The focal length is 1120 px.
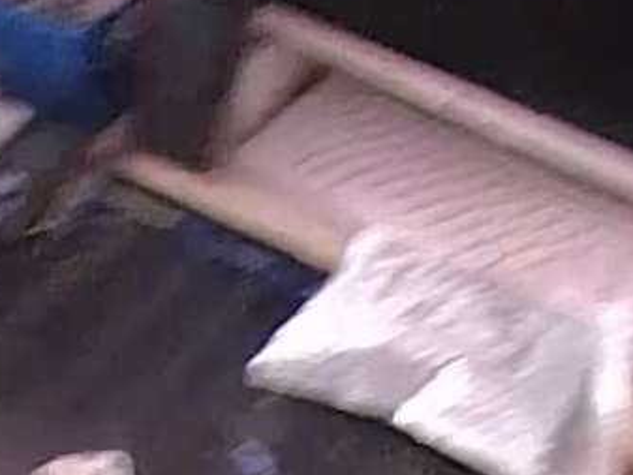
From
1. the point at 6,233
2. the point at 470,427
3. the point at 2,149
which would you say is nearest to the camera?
the point at 470,427

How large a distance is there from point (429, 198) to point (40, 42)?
0.326 meters

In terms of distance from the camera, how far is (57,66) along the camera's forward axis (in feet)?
2.865

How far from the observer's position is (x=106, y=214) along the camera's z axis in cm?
83.2

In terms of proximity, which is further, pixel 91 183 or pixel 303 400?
pixel 91 183

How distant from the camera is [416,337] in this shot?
700 millimetres

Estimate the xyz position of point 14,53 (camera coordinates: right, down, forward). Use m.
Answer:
(-0.235, -0.143, 0.867)

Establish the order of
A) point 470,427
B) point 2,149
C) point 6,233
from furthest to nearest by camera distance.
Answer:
point 2,149
point 6,233
point 470,427

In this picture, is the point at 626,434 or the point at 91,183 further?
the point at 91,183

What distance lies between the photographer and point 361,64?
0.839 m

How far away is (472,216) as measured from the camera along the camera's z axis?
837 mm

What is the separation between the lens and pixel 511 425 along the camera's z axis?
2.166ft

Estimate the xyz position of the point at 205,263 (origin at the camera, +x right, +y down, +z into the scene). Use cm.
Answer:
(-8.1, 1.9, 81.9)

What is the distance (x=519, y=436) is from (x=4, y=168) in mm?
442

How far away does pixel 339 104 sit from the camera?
2.845 feet

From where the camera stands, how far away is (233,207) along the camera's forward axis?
84.1 cm

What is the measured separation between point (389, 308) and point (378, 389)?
57 millimetres

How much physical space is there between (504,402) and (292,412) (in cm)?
13.2

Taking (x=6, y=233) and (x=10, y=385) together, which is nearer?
(x=10, y=385)

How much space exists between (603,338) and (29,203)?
16.49 inches

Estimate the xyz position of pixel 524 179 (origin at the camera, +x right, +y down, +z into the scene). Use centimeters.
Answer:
(15.7, -4.4, 83.7)

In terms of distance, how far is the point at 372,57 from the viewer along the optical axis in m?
0.835

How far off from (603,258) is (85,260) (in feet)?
1.226
